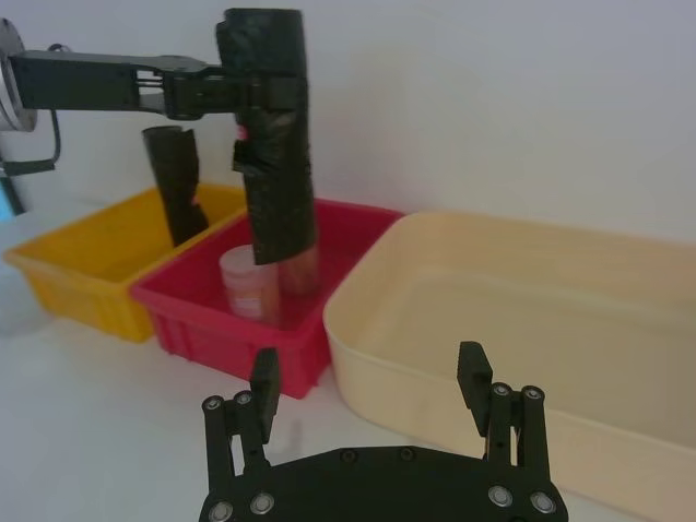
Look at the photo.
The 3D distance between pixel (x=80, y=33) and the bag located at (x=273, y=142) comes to 479 millimetres.
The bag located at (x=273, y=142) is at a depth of 305 millimetres.
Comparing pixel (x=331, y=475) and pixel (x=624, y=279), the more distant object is pixel (x=624, y=279).
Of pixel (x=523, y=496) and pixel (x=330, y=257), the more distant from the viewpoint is pixel (x=330, y=257).
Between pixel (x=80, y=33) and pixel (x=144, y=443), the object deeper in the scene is pixel (x=80, y=33).
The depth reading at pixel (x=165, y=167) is 473 millimetres.
